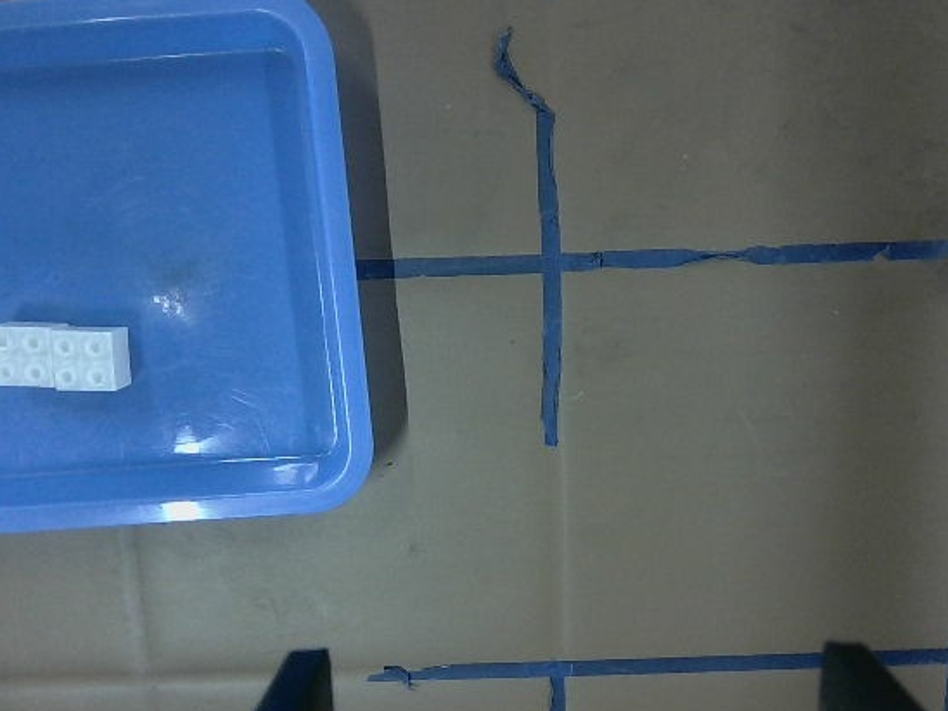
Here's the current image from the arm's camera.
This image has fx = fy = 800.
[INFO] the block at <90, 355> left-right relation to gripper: left
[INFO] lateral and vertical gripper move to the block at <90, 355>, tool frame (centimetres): 23.3 left, 4.4 up
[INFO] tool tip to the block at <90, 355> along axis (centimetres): 26.3
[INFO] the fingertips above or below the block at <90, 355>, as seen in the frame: below
